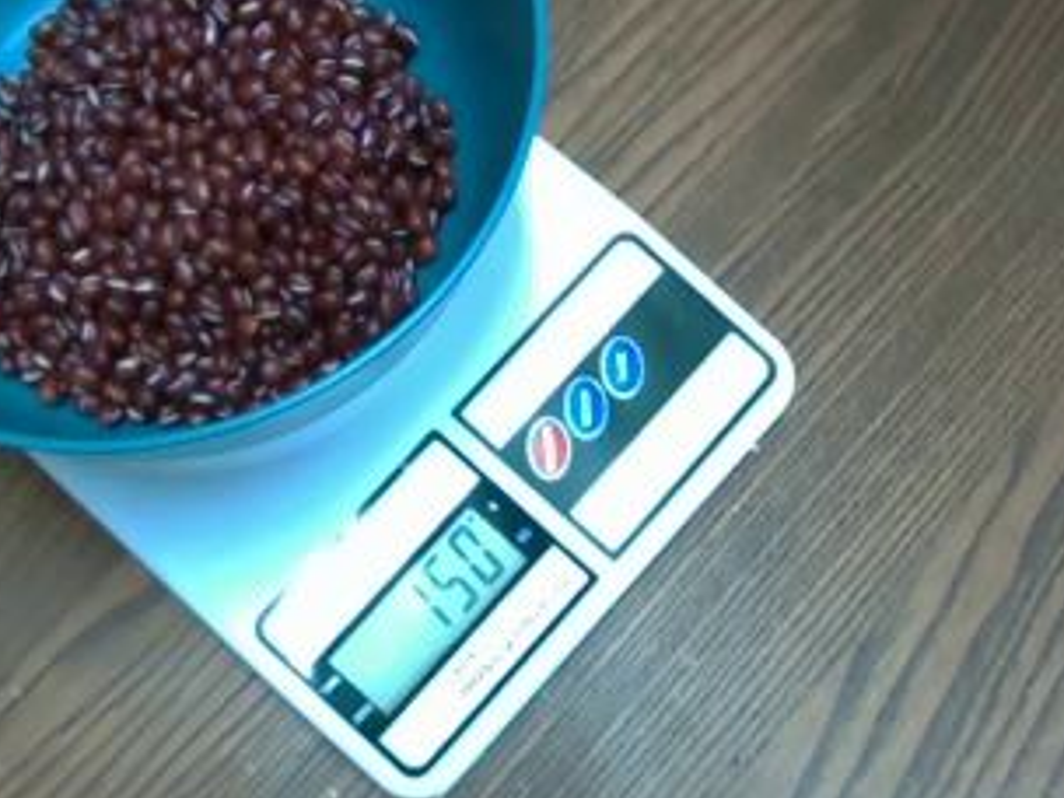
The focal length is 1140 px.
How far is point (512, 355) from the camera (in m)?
0.291
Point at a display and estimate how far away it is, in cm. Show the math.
Pixel: (435, 600)
Edges: (357, 687), (499, 532)
Size in pixels = sqrt((499 - 357)^2 + (687 - 532)^2) = 210 px
Real size ≈ 5.2 cm
Depth = focal length * real size / size in pixels = 1140 * 5.2 / 210 = 28.2 cm
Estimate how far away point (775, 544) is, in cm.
30.0
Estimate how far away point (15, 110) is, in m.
0.278
